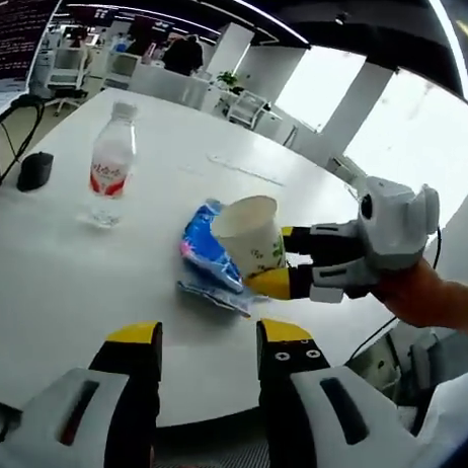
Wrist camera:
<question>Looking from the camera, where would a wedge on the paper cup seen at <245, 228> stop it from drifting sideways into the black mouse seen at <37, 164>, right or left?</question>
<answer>Left</answer>
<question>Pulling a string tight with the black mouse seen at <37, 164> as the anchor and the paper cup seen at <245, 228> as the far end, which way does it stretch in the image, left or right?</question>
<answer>Right</answer>
